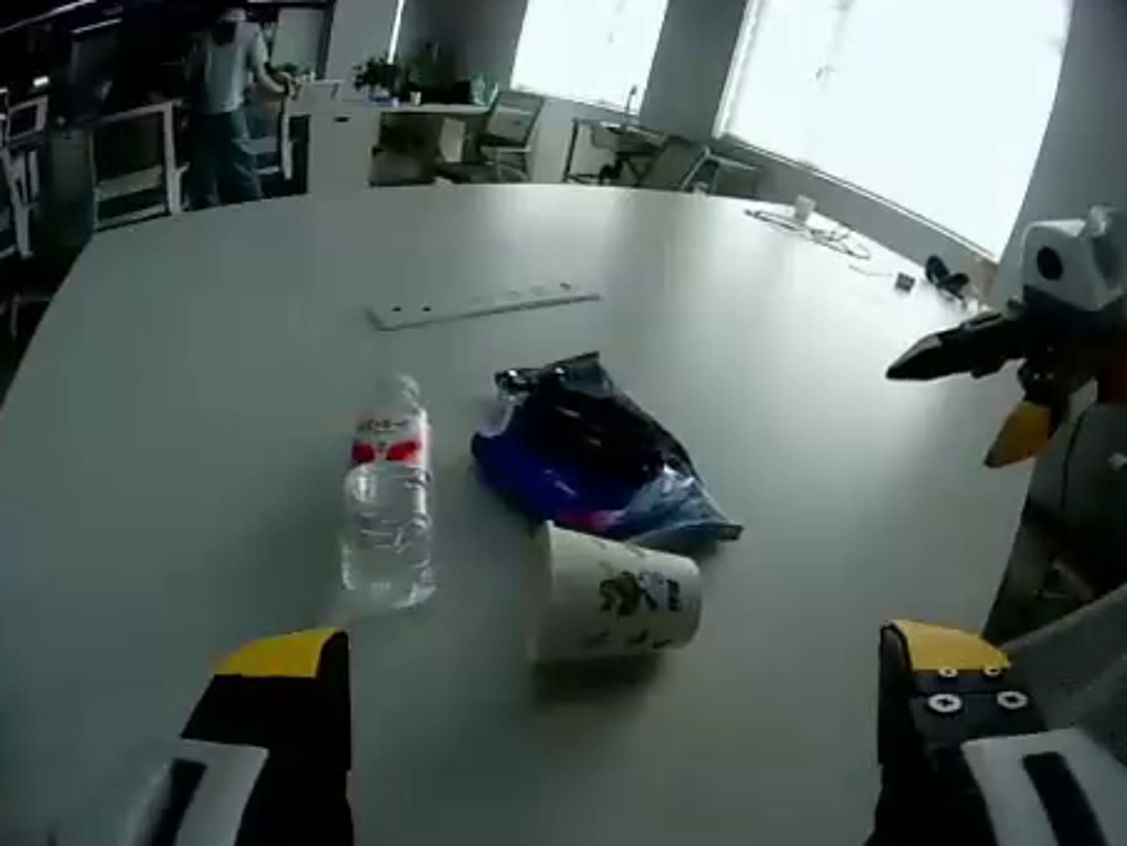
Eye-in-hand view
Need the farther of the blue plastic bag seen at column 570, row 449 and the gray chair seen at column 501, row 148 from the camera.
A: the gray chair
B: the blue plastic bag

A: the gray chair

